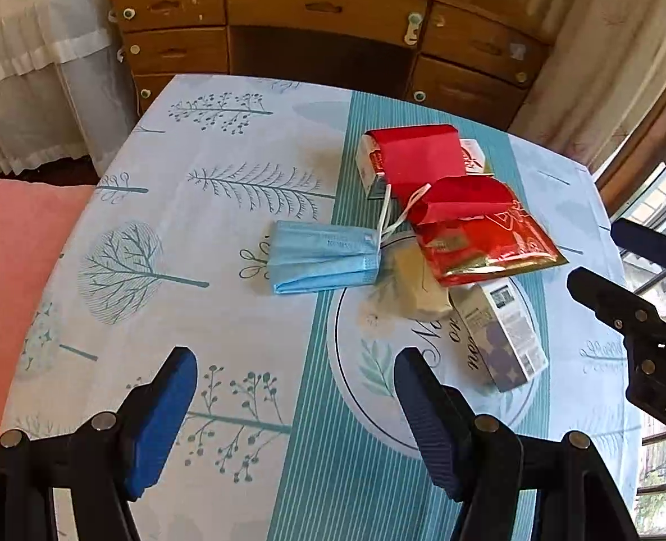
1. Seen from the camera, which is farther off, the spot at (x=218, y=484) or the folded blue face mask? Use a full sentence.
Comparing the spot at (x=218, y=484) with the folded blue face mask, the object at greater depth is the folded blue face mask.
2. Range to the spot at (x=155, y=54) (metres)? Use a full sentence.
In this image, the depth of the spot at (x=155, y=54) is roughly 0.751m.
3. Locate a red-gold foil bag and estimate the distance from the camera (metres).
(x=483, y=233), 0.274m
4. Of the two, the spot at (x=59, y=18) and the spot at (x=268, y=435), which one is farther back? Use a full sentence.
Comparing the spot at (x=268, y=435) and the spot at (x=59, y=18), the more distant object is the spot at (x=59, y=18).
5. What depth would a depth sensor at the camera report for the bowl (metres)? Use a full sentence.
This photo doesn't show any bowl.
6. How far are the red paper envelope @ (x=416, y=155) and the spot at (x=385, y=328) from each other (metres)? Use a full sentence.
As the crow flies, the red paper envelope @ (x=416, y=155) to the spot at (x=385, y=328) is 0.151m.
